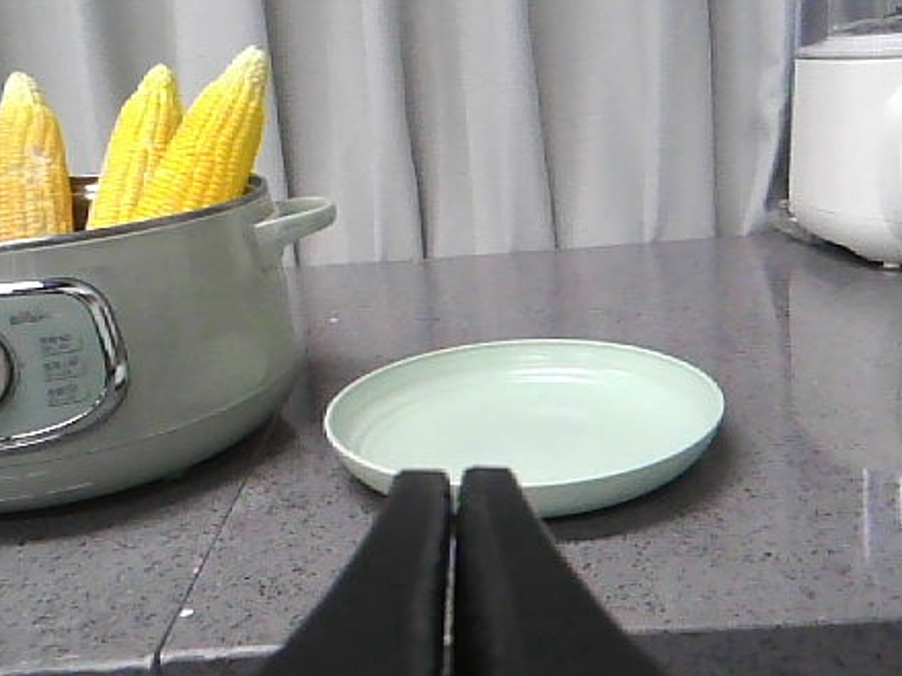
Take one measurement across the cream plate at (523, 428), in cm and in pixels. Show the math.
Real size: about 19.0 cm
Edges: (325, 428), (716, 428)
Apparent size = 716 - 325 = 391 px
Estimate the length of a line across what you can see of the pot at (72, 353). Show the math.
Real size: about 12.2 cm
Edges: (62, 237), (86, 496)
Apparent size = sqrt((86 - 62)^2 + (496 - 237)^2) = 260 px
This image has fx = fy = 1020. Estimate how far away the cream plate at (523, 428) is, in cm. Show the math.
Distance from the camera = focal length * real size / apparent size = 1020 * 19.0 / 391 = 49.6 cm
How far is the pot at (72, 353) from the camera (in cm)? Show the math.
Distance from the camera = focal length * real size / apparent size = 1020 * 12.2 / 260 = 47.9 cm
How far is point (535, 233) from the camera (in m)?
1.001
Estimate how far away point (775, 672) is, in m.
0.374
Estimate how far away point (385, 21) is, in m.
0.938
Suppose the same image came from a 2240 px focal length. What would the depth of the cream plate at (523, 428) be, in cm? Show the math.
Distance from the camera = focal length * real size / apparent size = 2240 * 19.0 / 391 = 108.8 cm
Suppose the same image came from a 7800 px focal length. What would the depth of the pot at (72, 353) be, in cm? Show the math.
Distance from the camera = focal length * real size / apparent size = 7800 * 12.2 / 260 = 366.0 cm
